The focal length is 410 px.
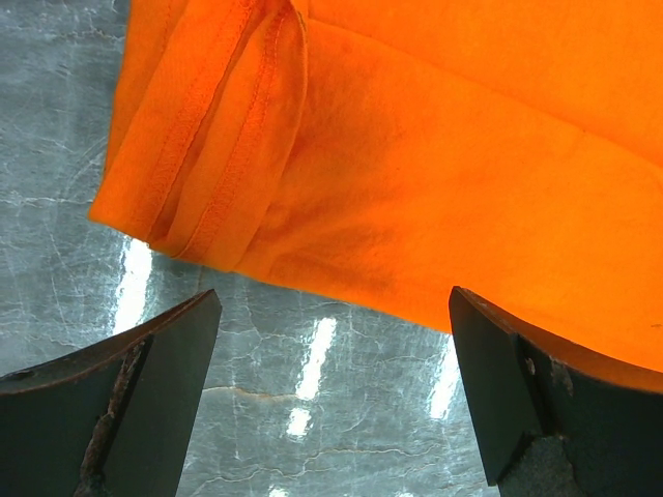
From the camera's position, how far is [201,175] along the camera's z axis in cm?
14.4

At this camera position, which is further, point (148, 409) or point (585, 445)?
point (148, 409)

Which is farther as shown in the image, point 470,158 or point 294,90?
point 470,158

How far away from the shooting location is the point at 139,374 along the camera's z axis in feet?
0.296

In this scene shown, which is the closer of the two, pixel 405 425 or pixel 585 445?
pixel 585 445

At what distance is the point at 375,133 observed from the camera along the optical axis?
0.555ft

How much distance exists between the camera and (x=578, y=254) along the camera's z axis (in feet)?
0.680

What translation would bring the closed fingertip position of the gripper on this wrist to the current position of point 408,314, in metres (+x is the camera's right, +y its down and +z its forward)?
(0.035, 0.011, 0.038)

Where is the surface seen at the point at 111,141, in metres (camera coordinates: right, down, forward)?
(-0.082, -0.040, 0.147)

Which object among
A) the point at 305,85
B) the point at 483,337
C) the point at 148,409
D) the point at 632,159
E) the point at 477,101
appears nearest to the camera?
the point at 148,409

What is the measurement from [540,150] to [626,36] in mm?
72

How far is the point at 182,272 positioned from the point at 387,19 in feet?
0.438

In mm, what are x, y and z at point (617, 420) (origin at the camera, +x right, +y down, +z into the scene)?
(42, 26, 60)

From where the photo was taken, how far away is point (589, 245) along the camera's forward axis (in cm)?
20.8

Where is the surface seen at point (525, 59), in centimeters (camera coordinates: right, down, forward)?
(8.6, -8.7, 18.3)

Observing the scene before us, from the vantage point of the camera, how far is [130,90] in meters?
0.143

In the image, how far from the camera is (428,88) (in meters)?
0.172

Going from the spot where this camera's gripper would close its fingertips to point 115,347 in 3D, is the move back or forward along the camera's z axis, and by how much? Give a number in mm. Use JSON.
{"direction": "back", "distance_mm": 58}

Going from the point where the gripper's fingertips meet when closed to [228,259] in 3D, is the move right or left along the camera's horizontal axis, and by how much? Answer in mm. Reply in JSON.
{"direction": "left", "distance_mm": 41}

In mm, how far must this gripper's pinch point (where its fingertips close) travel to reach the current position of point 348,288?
31

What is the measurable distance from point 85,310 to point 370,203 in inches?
4.84

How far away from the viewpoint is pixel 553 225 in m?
0.200

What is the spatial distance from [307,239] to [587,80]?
0.155 meters

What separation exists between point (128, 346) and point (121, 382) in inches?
0.43

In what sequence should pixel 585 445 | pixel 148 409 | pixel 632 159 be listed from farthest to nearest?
pixel 632 159 → pixel 148 409 → pixel 585 445

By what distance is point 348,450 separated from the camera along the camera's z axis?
0.199m

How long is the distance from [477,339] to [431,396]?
0.097m
